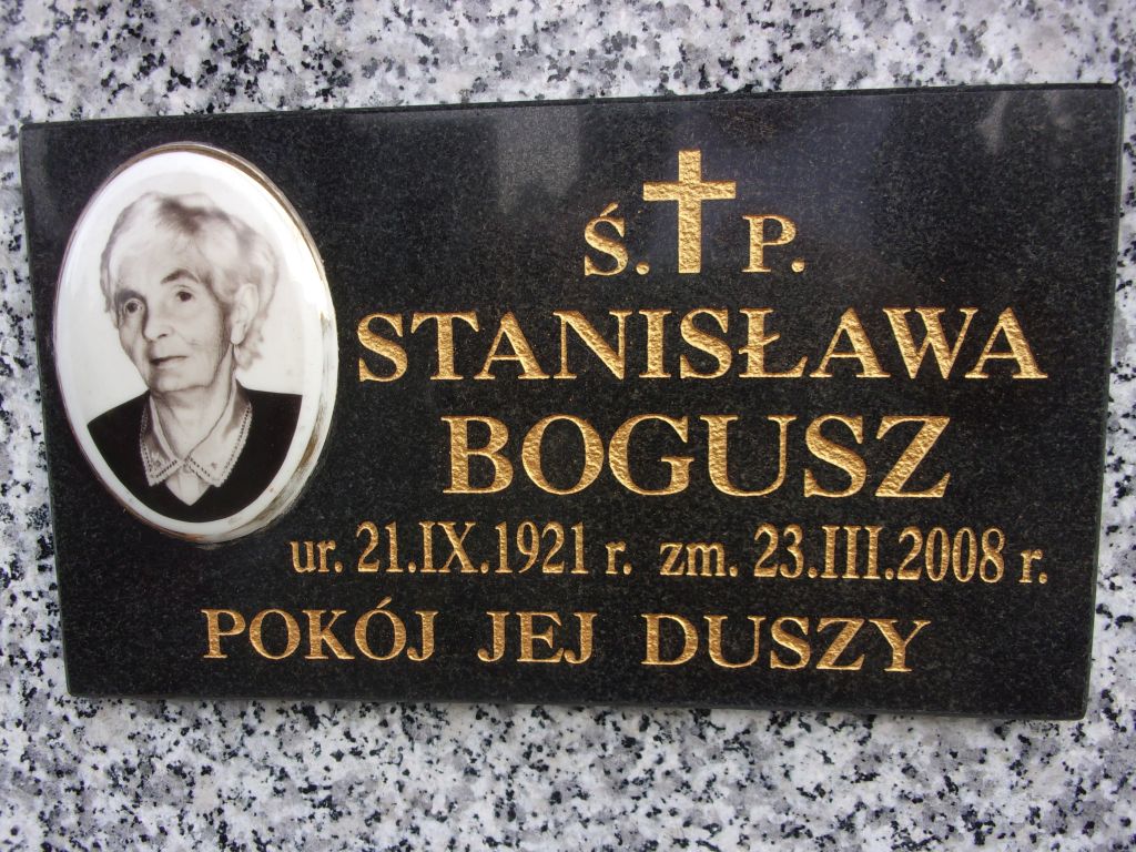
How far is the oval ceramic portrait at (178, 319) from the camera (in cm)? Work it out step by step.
Edge pixels: (195, 144), (195, 542)
Real span ≈ 14.9 cm
Span in the image = 542 - 144 = 398 px
Focal length ≈ 920 px
Depth = focal length × real span / span in the image = 920 × 14.9 / 398 = 34.4 cm
